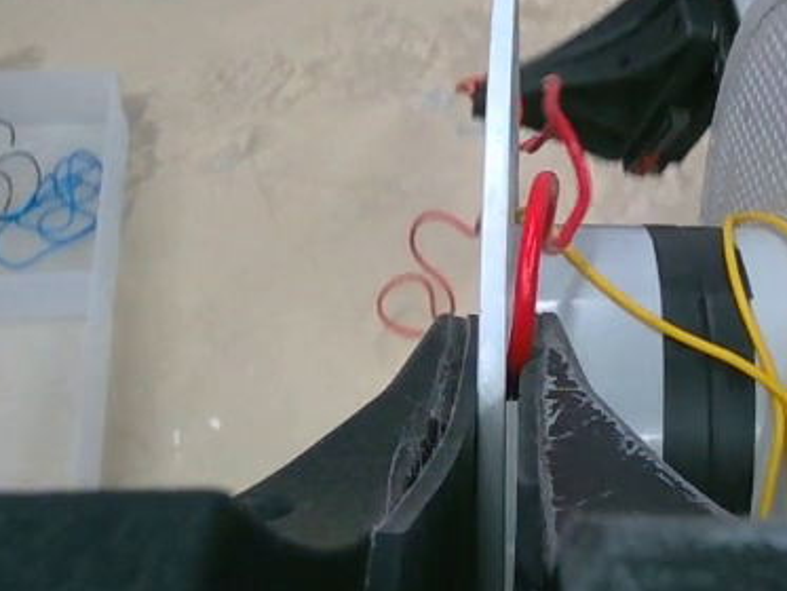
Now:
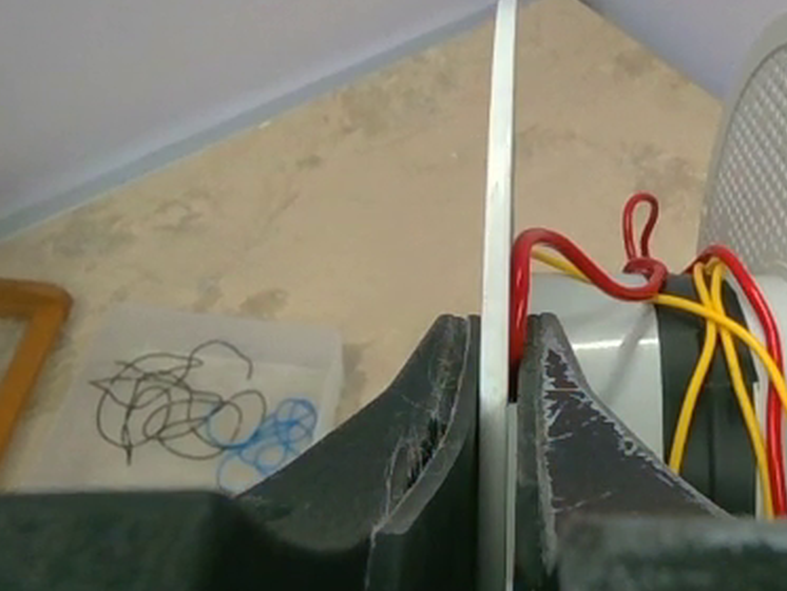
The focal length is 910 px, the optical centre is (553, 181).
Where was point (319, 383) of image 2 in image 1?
[100, 135]
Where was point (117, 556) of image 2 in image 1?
on the gripper
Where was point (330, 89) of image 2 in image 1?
out of view
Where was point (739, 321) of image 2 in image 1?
moved
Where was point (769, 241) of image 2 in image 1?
moved
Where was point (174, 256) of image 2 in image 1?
out of view
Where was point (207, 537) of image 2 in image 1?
on the gripper
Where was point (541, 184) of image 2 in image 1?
out of view
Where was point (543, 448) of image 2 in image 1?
on the gripper
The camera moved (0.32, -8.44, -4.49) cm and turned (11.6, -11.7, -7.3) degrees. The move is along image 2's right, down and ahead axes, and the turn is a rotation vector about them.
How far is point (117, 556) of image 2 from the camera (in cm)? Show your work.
In image 1: it moves with the camera, so can't triangulate
Depth by eye ≈ 3.2 cm
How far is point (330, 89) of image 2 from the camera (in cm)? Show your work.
In image 1: out of view, so can't triangulate
Depth by eye ≈ 92.8 cm
